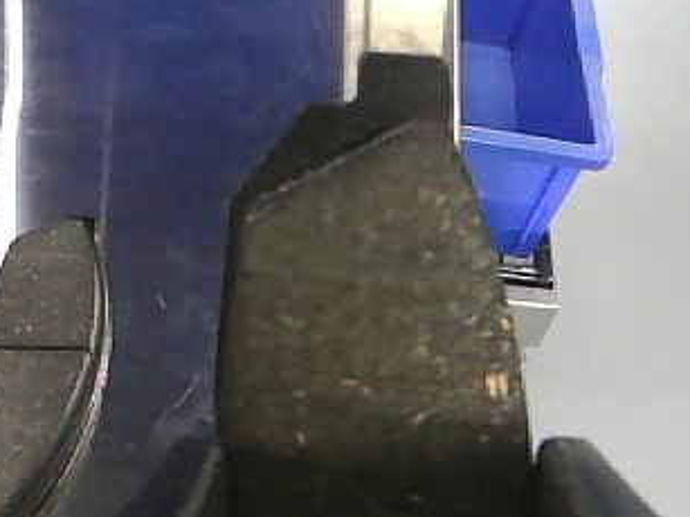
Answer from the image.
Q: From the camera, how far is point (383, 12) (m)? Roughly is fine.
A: 0.44 m.
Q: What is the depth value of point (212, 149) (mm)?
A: 392 mm.
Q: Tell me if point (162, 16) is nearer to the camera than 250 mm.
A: No.
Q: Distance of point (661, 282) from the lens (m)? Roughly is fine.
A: 1.32 m.
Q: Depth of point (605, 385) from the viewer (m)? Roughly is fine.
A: 1.24 m.
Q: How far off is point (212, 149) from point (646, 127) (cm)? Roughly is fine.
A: 117 cm.
